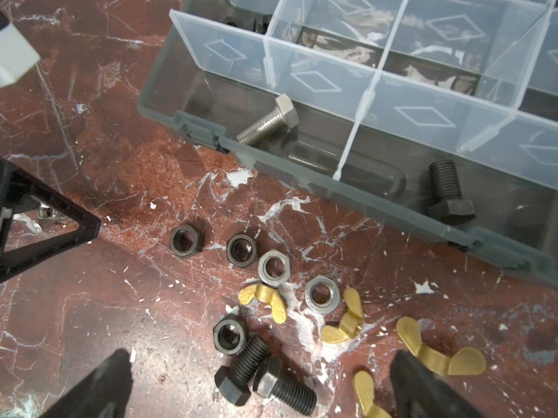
Would a left-to-right scan of this photo reach the black screw at (448, 193) before the silver screw at (267, 120)? Answer in JSON.
Answer: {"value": "no"}
If this image loads line by line from the top down, which of the silver screw at (267, 120) or the black screw at (448, 193) appears on screen first? Answer in JSON.
Answer: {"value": "the silver screw"}
With the camera turned upside down around its lens axis, which side of the black screw at (448, 193) would the silver screw at (267, 120) be on, right or left? Answer in JSON.
Answer: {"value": "right"}
